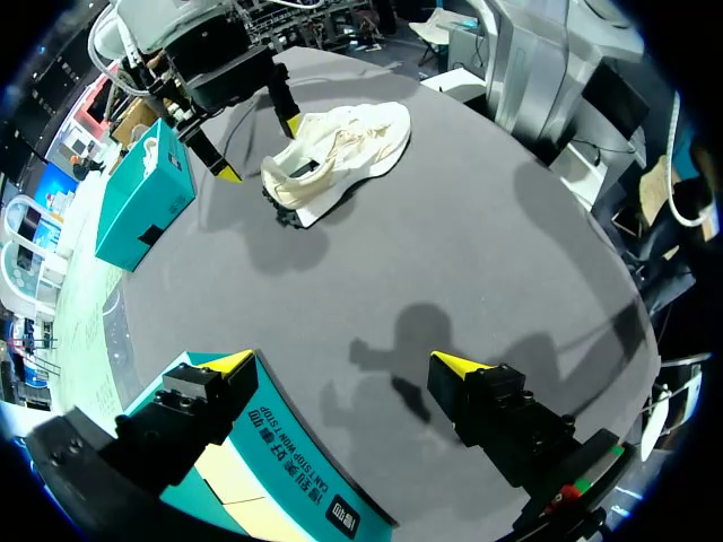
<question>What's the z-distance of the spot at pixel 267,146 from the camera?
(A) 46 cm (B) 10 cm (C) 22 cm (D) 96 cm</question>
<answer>(A)</answer>
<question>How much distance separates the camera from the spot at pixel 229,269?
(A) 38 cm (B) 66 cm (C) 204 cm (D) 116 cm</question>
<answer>(A)</answer>
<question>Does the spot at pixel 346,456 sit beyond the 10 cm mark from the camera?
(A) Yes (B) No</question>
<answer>(A)</answer>
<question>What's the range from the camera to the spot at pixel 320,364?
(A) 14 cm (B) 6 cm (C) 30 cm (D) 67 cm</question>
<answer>(C)</answer>
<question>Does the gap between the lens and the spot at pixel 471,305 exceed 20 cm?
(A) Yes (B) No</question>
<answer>(A)</answer>
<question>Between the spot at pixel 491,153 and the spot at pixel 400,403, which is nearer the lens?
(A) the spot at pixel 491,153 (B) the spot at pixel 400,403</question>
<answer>(B)</answer>
